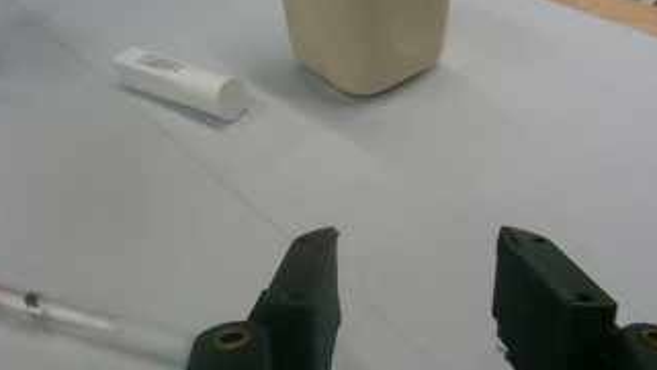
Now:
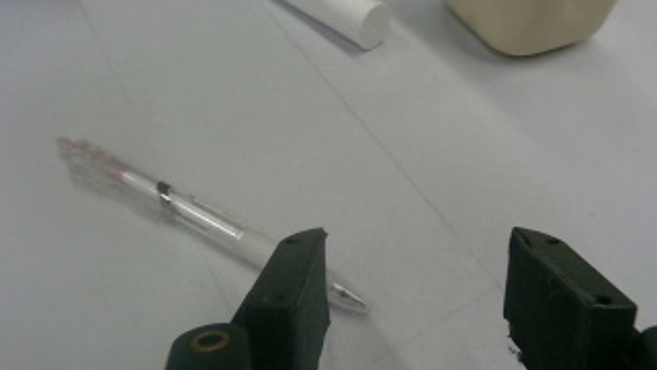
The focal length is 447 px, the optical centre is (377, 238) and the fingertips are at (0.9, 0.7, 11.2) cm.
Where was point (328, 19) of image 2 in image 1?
[189, 101]
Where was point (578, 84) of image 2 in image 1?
[433, 106]
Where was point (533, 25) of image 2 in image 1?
[372, 63]
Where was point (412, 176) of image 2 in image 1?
[284, 228]
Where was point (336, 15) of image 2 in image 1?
[193, 96]
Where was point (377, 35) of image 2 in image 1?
[237, 105]
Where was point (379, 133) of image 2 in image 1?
[250, 195]
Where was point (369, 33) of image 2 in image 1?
[227, 106]
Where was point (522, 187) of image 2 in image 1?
[390, 212]
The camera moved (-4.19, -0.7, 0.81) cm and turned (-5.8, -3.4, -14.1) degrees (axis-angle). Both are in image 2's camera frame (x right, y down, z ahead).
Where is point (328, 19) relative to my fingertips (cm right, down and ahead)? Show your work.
In image 1: (189, 101)
Lens distortion: small
Corrected for the turn = (189, 101) rotated by (5.8, 3.4, 14.1) degrees = (257, 14)
Disparity in x = 257 - 328 = -71 px
Pixels from centre = 257 - 377 = -120 px
Depth = (focal length * move right - pixels from centre * move ahead) / disparity = (447 * (-4.19) - (-120) * 0.81) / (-71) = (-1872.93 - (-97.2)) / (-71) = -1775.73 / (-71) = 25.0 cm
Right of the camera = (x - centre x) * depth / focal length = (328 - 377) * 25.0 / 447 = -2.7 cm
Down from the camera = (y - centre y) * depth / focal length = (19 - 238) * 25.0 / 447 = -12.2 cm
Offset = (right, down, depth) - fingertips = (-2.7, -12.2, 25.0) - (0.9, 0.7, 11.2) = (-3.6, -12.9, 13.8) cm
Between the fingers? no
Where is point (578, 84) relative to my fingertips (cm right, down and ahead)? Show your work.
In image 1: (433, 106)
Lens distortion: small
Corrected for the turn = (433, 106) rotated by (5.8, 3.4, 14.1) degrees = (500, 76)
Disparity in x = 500 - 578 = -78 px
Pixels from centre = 500 - 377 = 123 px
Depth = (focal length * move right - pixels from centre * move ahead) / disparity = (447 * (-4.19) - 123 * 0.81) / (-78) = (-1872.93 - 99.63) / (-78) = -1972.56 / (-78) = 25.3 cm
Right of the camera = (x - centre x) * depth / focal length = (578 - 377) * 25.3 / 447 = 11.4 cm
Down from the camera = (y - centre y) * depth / focal length = (84 - 238) * 25.3 / 447 = -8.7 cm
Offset = (right, down, depth) - fingertips = (11.4, -8.7, 25.3) - (0.9, 0.7, 11.2) = (10.5, -9.4, 14.1) cm
Between the fingers? no
